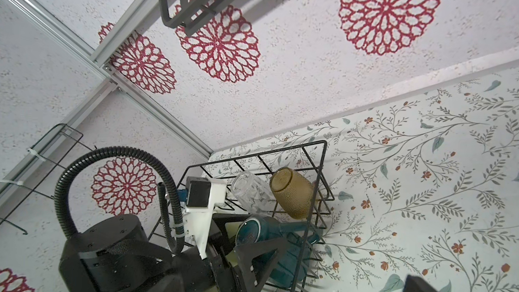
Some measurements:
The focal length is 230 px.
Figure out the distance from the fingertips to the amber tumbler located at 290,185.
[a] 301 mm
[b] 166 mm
a

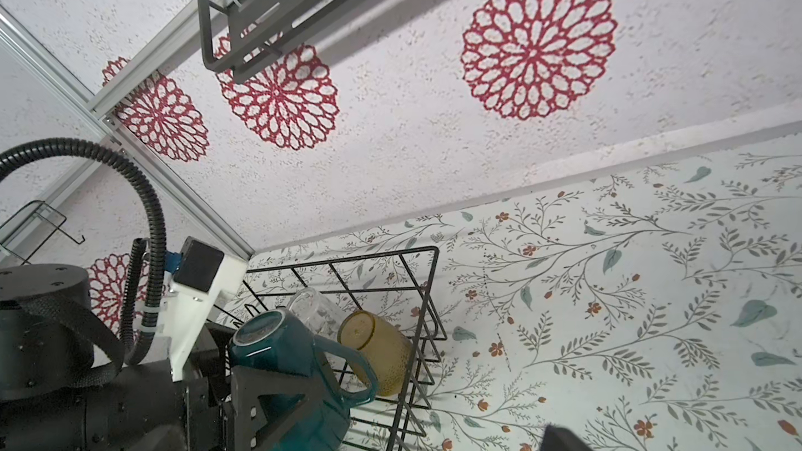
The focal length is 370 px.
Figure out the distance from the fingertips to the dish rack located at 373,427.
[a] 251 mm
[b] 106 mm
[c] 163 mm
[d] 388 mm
d

